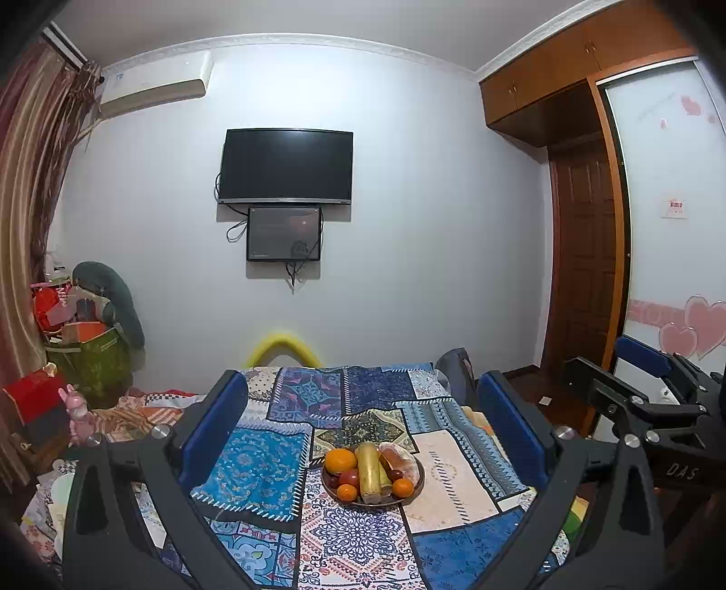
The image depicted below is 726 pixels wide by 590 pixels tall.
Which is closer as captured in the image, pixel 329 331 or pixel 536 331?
pixel 329 331

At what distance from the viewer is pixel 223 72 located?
118.5 cm

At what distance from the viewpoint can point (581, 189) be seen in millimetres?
1544

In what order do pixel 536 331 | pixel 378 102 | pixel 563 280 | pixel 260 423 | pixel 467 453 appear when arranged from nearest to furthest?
1. pixel 467 453
2. pixel 260 423
3. pixel 378 102
4. pixel 563 280
5. pixel 536 331

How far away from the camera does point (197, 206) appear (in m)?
1.299

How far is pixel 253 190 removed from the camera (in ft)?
4.314

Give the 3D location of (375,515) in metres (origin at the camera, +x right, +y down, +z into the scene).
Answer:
(0.019, 0.372, 0.354)

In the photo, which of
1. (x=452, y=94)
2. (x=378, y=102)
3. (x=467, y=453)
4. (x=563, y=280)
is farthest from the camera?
(x=563, y=280)

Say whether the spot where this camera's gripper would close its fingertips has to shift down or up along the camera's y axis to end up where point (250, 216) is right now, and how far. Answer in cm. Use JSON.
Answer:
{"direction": "up", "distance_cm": 43.0}

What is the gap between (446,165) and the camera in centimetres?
165.7

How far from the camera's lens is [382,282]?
5.370 feet

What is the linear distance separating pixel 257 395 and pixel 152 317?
1130 millimetres

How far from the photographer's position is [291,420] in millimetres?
620

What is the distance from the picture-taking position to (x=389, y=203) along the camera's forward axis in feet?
5.216

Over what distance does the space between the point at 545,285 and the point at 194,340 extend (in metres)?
2.614

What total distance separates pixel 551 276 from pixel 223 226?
2423 millimetres

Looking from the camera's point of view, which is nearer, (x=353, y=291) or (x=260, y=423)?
(x=260, y=423)

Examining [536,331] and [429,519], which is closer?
[429,519]

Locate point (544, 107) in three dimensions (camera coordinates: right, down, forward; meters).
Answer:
(1.162, -1.192, 1.211)

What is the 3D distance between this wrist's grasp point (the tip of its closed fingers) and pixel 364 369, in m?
0.808

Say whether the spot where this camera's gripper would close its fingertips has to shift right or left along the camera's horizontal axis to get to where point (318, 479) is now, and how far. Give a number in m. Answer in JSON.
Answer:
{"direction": "left", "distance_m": 0.084}

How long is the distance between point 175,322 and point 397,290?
1.342 meters

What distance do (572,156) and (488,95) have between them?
83.3 centimetres

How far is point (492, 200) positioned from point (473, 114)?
69.9cm

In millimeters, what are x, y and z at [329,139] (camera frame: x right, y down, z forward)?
(-193, -857, 1385)

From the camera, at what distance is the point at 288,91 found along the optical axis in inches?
52.33

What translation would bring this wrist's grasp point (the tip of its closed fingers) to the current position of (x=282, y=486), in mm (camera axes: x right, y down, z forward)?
(-149, 322, 275)
